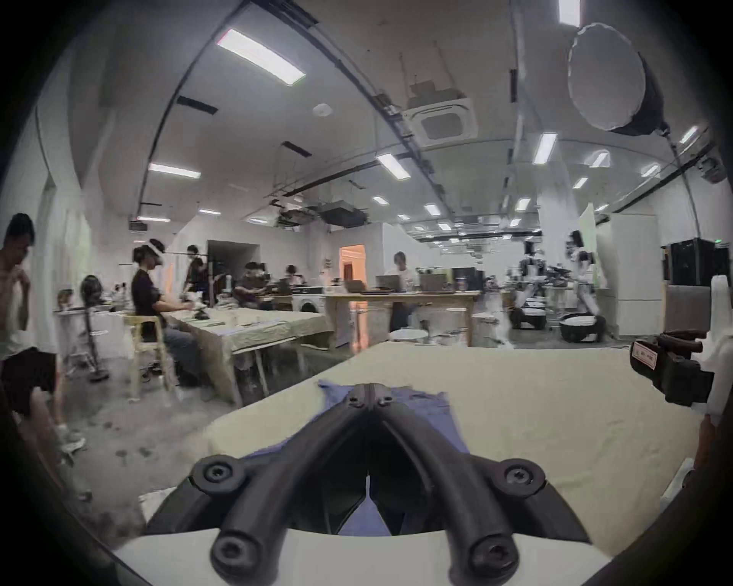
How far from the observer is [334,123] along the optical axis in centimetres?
444.0

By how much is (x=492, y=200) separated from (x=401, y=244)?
444.9 cm

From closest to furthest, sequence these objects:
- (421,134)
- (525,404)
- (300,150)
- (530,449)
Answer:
(530,449), (525,404), (421,134), (300,150)

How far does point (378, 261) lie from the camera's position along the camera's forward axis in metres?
7.344

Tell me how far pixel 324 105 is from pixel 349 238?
5.742 meters

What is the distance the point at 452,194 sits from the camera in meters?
8.384

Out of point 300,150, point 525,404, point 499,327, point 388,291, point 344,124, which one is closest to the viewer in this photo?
point 525,404

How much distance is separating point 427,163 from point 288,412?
7897 mm

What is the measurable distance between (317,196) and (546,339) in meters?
7.872

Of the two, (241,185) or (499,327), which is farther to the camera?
(241,185)

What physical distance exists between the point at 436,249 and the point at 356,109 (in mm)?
6310

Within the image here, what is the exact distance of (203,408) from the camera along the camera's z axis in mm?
1171

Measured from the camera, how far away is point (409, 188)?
805.7 centimetres

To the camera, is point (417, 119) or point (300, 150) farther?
point (300, 150)

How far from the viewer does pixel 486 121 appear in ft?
12.822

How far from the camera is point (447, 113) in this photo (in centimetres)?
225.2

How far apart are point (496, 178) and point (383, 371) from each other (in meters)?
8.611

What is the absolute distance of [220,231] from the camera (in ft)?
17.690

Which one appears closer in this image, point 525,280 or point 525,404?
point 525,404

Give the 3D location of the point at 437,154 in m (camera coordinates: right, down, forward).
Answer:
(2.263, -4.479, 5.845)

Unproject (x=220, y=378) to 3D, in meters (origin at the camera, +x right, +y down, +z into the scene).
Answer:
(-1.062, 0.614, 1.269)

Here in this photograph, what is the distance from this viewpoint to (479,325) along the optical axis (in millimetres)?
2474

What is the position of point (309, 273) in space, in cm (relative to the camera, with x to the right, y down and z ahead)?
(-218.1, -77.0, 798.2)
